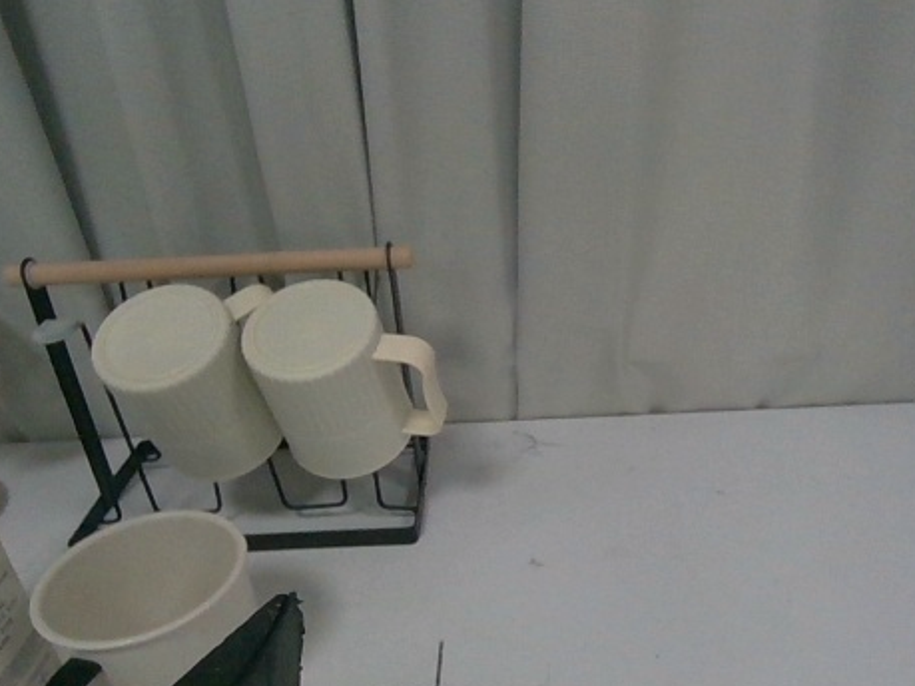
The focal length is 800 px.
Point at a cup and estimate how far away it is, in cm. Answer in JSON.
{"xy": [140, 601], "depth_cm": 41.0}
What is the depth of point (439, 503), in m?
0.560
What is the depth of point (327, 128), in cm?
48.4
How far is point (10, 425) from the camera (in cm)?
62.5
